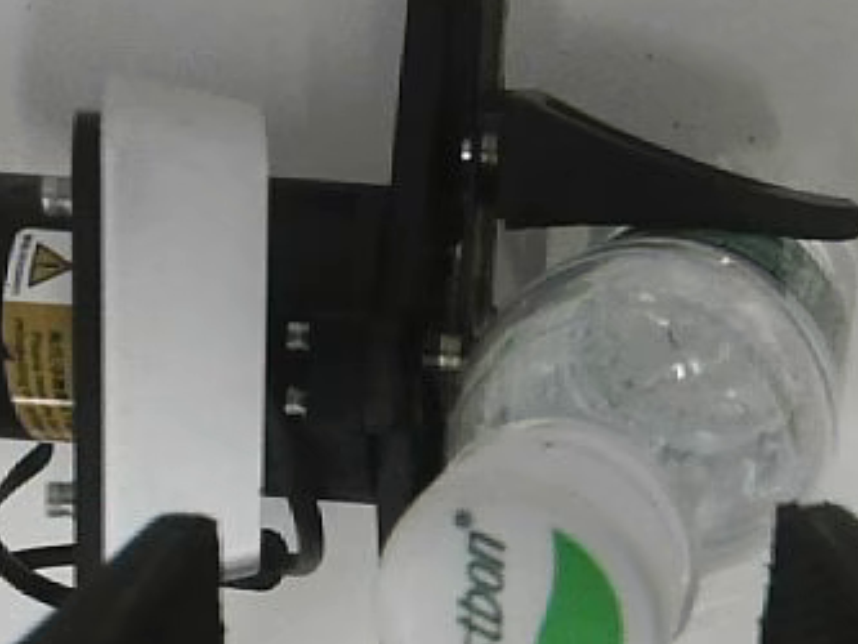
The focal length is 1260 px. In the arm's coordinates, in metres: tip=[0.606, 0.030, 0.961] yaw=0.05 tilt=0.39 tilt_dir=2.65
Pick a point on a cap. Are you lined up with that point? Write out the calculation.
Cap: pixel (544, 591)
Where the gripper would land: (558, 523)
Offset right in the picture: about 0.000 m
Offset up in the picture: about -0.007 m
Picture right, in the arm's axes = (cos(yaw), sin(yaw)) = (cos(0.05), sin(0.05)) = (0.999, 0.050)
Picture up, in the arm's axes = (-sin(yaw), cos(yaw)) = (-0.050, 0.999)
Move = offset right * picture right + offset up * picture up = 0.000 * (0.999, 0.050) + (-0.007) * (-0.050, 0.999) = (0.000, -0.007) m
New position = tip + move = (0.606, 0.030) + (0.000, -0.007) = (0.606, 0.023) m
Length of the move = sqrt(0.000^2 + (-0.007)^2) = 0.007 m
Lined up (within 0.02 m)? 0.007 < 0.02, so yes
